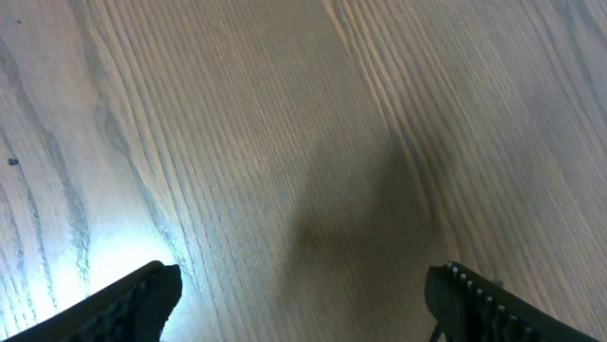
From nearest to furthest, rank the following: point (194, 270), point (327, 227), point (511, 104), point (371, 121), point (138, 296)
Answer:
1. point (138, 296)
2. point (194, 270)
3. point (327, 227)
4. point (371, 121)
5. point (511, 104)

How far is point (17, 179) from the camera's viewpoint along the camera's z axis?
20.8 centimetres

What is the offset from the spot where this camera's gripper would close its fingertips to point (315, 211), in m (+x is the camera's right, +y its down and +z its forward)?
(0.008, -0.003, 0.143)

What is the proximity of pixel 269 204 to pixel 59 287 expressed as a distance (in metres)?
0.148

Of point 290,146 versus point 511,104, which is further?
point 511,104

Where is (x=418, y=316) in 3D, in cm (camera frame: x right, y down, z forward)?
(8.7, 11.2, 23.7)

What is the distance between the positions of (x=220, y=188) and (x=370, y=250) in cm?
12.4

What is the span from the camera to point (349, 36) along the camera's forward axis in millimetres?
271

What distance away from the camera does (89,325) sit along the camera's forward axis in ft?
0.199

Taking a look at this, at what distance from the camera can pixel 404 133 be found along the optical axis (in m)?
0.263

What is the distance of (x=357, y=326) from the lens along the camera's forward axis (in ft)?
0.746

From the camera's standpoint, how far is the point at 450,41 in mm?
289

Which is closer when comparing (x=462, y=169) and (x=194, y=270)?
(x=194, y=270)

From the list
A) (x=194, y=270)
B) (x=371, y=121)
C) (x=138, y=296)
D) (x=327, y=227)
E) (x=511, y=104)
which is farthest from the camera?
(x=511, y=104)

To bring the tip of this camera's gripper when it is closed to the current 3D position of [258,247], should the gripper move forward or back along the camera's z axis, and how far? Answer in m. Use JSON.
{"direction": "forward", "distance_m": 0.131}

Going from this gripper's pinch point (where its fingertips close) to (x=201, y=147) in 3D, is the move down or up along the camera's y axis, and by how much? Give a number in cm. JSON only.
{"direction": "up", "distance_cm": 5.2}

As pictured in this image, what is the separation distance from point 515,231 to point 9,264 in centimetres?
38.0

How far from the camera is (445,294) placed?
9.2cm

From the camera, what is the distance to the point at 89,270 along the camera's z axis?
0.674 ft

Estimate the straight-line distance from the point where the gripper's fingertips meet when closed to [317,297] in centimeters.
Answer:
14.4

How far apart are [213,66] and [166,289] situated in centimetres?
19.5

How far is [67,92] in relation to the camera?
223 mm

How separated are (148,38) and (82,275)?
0.180 metres

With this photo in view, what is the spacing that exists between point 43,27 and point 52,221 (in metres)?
0.146

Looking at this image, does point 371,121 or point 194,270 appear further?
point 371,121

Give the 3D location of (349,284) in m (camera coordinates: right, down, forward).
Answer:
(0.033, 0.085, 0.232)

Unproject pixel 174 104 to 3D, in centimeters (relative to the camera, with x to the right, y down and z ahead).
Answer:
(-10.0, -5.1, 23.5)
